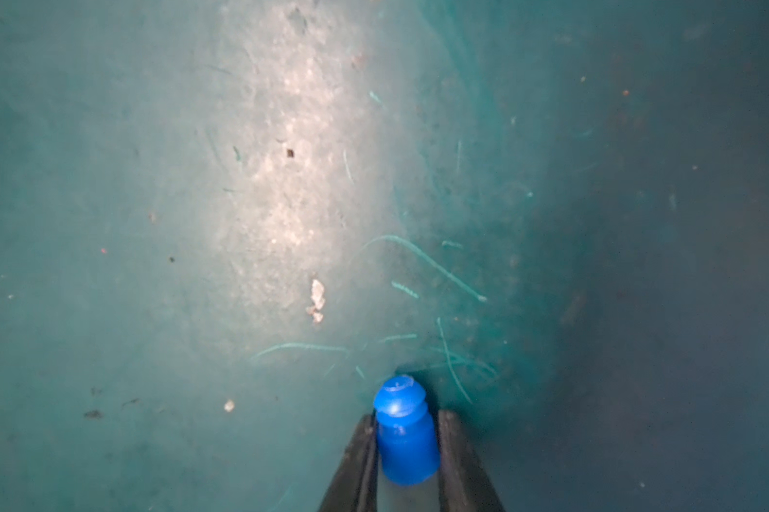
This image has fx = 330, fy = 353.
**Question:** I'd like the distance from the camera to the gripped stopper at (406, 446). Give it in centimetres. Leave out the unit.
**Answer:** 8.5

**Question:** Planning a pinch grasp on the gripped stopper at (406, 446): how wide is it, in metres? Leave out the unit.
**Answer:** 0.015

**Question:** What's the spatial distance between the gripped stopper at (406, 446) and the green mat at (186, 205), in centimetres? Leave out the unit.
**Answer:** 8.8

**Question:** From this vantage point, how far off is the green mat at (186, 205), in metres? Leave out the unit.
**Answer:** 0.095

